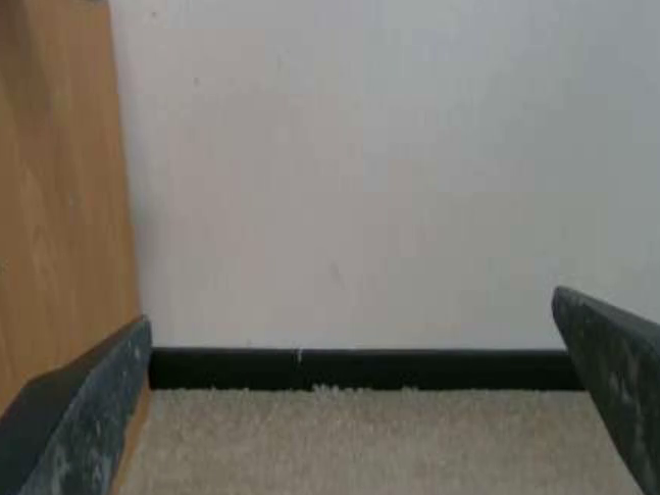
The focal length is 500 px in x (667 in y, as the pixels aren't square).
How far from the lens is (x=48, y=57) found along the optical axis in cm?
43.6

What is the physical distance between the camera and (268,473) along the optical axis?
632 mm

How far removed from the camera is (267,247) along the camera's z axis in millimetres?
690

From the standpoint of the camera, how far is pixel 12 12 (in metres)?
0.38

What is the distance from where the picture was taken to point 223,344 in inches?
28.78

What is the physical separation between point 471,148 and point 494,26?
0.379ft

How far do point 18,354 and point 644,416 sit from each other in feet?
1.40

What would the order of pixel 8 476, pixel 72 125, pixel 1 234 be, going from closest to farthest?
pixel 8 476 < pixel 1 234 < pixel 72 125

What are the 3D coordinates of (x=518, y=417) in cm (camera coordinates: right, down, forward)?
(27.8, 18.9, 73.2)

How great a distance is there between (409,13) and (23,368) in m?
0.50

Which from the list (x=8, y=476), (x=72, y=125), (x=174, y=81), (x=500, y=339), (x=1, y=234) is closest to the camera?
(x=8, y=476)

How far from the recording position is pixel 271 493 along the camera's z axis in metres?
0.61

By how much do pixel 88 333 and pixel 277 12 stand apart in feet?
1.15

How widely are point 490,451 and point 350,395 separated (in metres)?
0.21

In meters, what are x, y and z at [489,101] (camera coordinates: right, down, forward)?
(0.203, -0.139, 0.644)

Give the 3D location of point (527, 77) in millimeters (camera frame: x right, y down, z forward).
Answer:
(249, -161, 637)

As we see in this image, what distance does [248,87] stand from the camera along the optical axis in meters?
0.62

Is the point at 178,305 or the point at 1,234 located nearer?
the point at 1,234

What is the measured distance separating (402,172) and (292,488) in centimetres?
33.7

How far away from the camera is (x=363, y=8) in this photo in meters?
0.60

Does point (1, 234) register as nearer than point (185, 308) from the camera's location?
Yes

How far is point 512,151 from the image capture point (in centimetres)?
66.5

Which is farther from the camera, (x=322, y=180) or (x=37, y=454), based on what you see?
(x=322, y=180)
